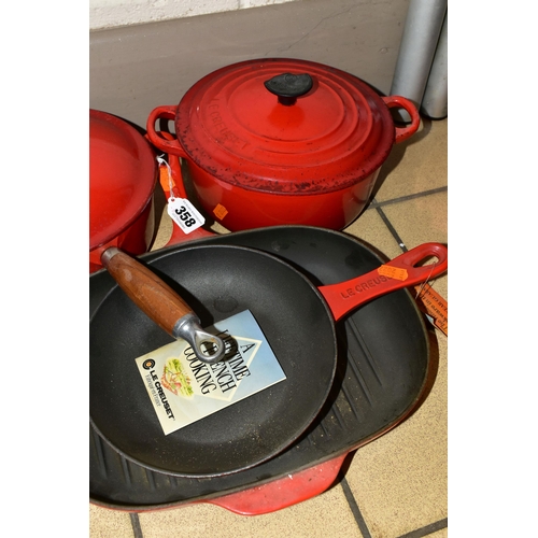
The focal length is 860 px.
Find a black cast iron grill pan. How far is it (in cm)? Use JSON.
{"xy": [352, 394], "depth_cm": 91.7}
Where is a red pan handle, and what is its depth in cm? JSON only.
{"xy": [386, 279], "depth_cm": 90.8}
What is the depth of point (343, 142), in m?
0.92
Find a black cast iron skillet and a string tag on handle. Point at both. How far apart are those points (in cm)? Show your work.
Black cast iron skillet: pixel (216, 301), depth ≈ 96.5 cm
String tag on handle: pixel (182, 207), depth ≈ 97.8 cm
Difference across the image ≈ 11.4 cm
Depth difference = 97.8 − 96.5 = 1.3 cm
Distance = √(difference across the image² + depth difference²) = √(11.4² + 1.3²) = 11.5 cm
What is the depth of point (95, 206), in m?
0.88
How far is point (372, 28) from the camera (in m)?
1.09
